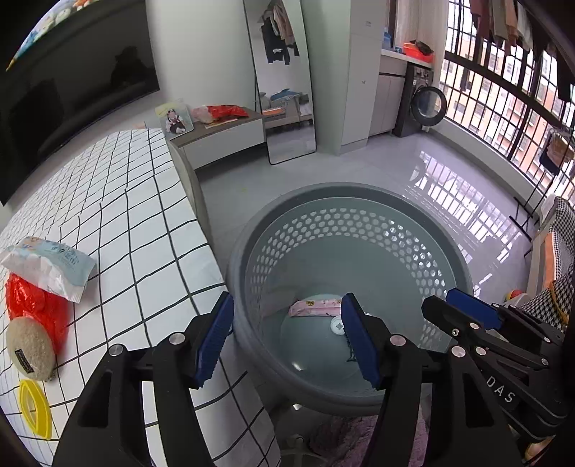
Camera distance of point <272, 119>? Report lengths in millimeters. Tell me briefly.
That's 1351 millimetres.
Would point <179, 258> be farther from the viewpoint than point <223, 258>? Yes or no?
No.
Distance from point <361, 130> to point <272, 119>? Report lengths in millimeters. Tell me briefly.
I'd say 725 millimetres.
From the camera, how far is point <361, 130>? Report lengths in millimeters. Tell me briefly.
Roughly 1550 millimetres.
Distance from point <237, 105> to point <158, 320>? Report lengths in millimeters. Tell me briefly.
Close to 1561 millimetres.
